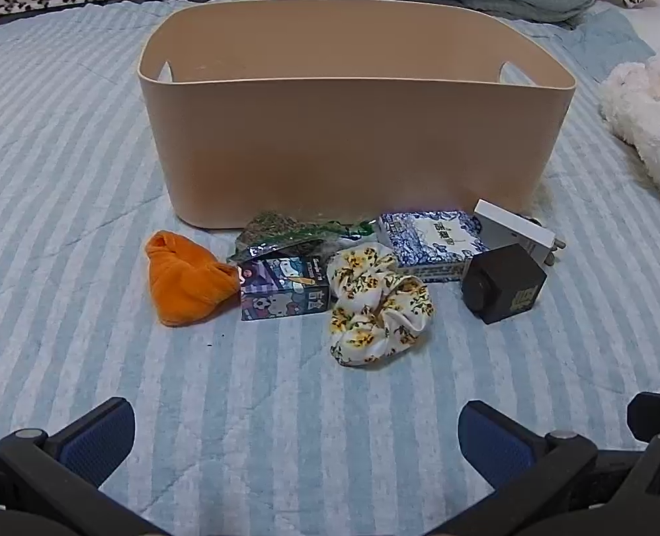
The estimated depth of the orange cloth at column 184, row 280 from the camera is 0.27 meters.
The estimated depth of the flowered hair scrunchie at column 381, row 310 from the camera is 0.27 meters.
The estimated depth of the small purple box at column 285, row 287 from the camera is 0.27 meters.
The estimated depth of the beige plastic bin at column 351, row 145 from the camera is 0.29 meters.
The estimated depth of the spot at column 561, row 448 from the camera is 0.09 meters.
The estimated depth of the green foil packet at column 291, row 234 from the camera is 0.29 meters.
